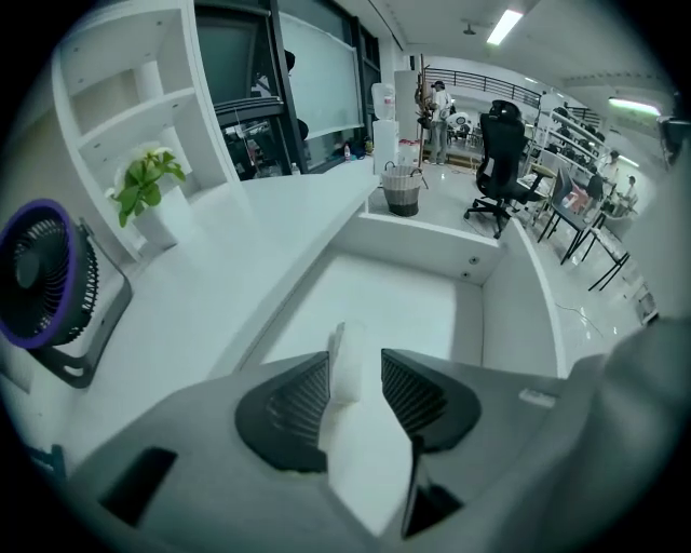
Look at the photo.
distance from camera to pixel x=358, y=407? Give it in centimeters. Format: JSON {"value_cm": 14.6}
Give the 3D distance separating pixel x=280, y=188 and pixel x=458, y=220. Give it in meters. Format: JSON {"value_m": 1.694}
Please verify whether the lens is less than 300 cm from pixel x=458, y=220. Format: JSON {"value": true}
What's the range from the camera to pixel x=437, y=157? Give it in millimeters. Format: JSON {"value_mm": 2684}
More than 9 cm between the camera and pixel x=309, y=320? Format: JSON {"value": true}
